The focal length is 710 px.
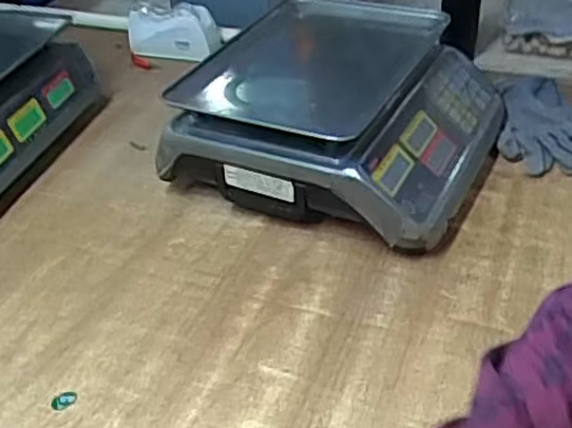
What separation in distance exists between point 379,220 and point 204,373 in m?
0.237

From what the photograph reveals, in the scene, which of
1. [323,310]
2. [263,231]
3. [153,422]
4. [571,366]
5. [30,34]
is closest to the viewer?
[571,366]

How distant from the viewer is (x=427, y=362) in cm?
63.7

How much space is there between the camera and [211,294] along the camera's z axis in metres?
0.731

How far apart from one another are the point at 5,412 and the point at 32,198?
0.351 m

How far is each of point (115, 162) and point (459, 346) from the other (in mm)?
529

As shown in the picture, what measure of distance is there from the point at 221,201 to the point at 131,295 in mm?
174

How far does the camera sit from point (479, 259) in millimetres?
749

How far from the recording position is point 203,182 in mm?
849

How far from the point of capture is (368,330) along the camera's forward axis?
26.62 inches

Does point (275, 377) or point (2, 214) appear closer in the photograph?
point (275, 377)

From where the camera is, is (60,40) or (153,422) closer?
(153,422)

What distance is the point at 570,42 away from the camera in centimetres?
128.2

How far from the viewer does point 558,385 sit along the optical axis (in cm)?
35.6

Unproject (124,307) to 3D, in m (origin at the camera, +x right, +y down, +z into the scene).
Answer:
(-0.165, 0.095, 0.719)

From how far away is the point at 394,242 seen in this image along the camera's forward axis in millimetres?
735

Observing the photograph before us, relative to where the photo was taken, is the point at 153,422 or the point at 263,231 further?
the point at 263,231

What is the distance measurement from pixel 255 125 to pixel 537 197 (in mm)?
341

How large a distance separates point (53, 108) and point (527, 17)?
0.812 meters

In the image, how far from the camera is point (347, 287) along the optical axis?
730 mm

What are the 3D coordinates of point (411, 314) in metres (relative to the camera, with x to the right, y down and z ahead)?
(0.120, 0.098, 0.687)

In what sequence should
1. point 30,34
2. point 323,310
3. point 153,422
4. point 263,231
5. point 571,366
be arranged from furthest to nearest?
point 30,34, point 263,231, point 323,310, point 153,422, point 571,366

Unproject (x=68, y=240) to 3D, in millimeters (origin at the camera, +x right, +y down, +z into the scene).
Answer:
(-251, 32, 817)
